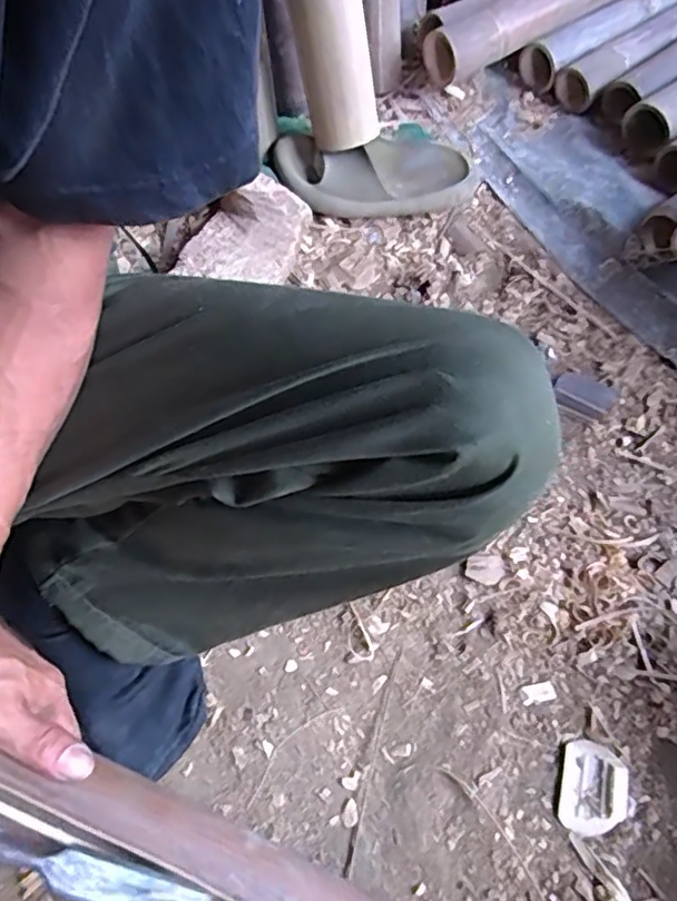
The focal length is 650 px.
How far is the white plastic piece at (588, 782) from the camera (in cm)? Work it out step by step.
Endpoints: (591, 741), (591, 837)
True span ≈ 7.4 cm
Apparent span = 837 - 741 = 96 px
Distance = focal length · true span / apparent span = 650 · 7.4 / 96 = 50.1 cm
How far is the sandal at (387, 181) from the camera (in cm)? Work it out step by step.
Endpoints: (276, 173), (478, 180)
True span ≈ 24.3 cm
Apparent span = √((478 - 276)² + (180 - 173)²) = 202 px
Distance = focal length · true span / apparent span = 650 · 24.3 / 202 = 78.2 cm
